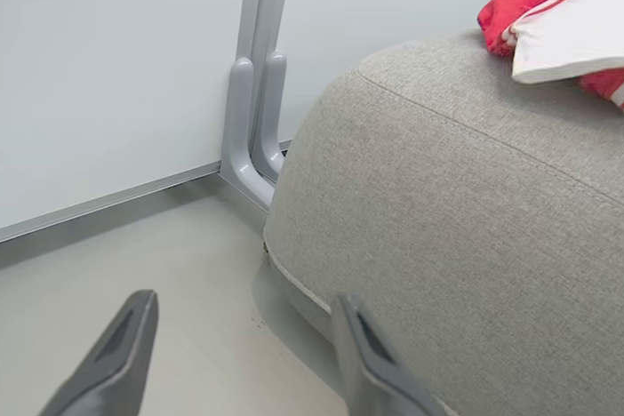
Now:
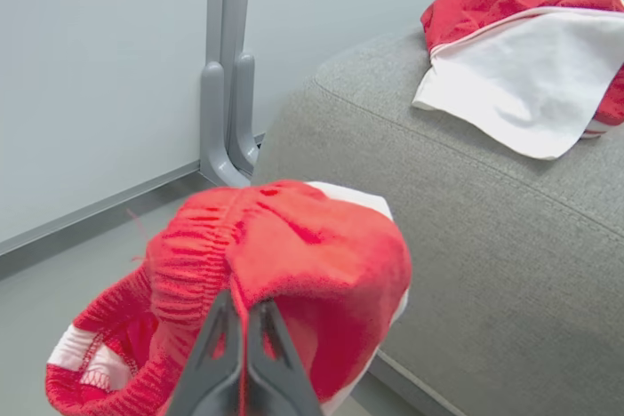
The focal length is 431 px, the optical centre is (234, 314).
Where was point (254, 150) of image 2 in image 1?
[279, 156]
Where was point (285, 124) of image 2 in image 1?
[323, 117]
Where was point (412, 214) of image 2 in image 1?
[464, 221]
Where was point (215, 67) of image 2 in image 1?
[245, 63]
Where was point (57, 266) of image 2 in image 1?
[61, 260]
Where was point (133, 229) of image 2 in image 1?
[145, 229]
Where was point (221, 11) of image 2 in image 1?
[257, 5]
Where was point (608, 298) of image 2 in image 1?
out of view
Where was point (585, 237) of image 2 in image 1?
out of view
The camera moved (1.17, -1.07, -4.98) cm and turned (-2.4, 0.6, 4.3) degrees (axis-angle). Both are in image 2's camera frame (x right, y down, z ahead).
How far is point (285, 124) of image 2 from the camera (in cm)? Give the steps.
In image 1: (323, 117)
Lens distortion: small
Without the rotation = (323, 117) rotated by (2.4, -0.6, -4.3) degrees = (304, 89)
Parallax in y = 89 − 124 = -35 px
Pixels from centre = 89 − 314 = -225 px
Depth = (focal length × move down − pixels from centre × move ahead) / parallax = (431 × (-1.07) − (-225) × (-4.98)) / (-35) = (-461.17 − 1120.5) / (-35) = -1581.67 / (-35) = 45.2 cm
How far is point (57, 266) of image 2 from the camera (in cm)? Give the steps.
In image 1: (61, 260)
Lens distortion: small
Without the rotation = (61, 260) rotated by (2.4, -0.6, -4.3) degrees = (50, 255)
Parallax in y = 255 − 266 = -11 px
Pixels from centre = 255 − 314 = -59 px
Depth = (focal length × move down − pixels from centre × move ahead) / parallax = (431 × (-1.07) − (-59) × (-4.98)) / (-11) = (-461.17 − 293.82) / (-11) = -754.99 / (-11) = 68.6 cm
